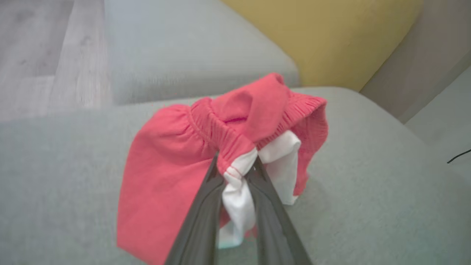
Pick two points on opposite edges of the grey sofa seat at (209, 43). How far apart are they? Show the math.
Actual size ≈ 53.0 cm
Edges: (109, 52), (268, 39)
Size in the image = √((268 - 109)² + (52 - 39)²) = 160 px
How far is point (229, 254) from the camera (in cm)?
16.0
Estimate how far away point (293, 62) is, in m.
0.650
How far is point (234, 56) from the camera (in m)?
0.506
